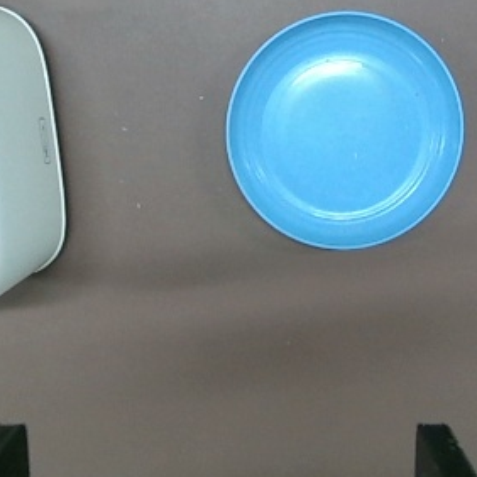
(1) Is the plate at (x=345, y=115) slimmer than 10 cm? True or false?
Solution: False.
(2) Would the plate at (x=345, y=115) need to be nudged right or left to be horizontally centred in the image?
Solution: Left.
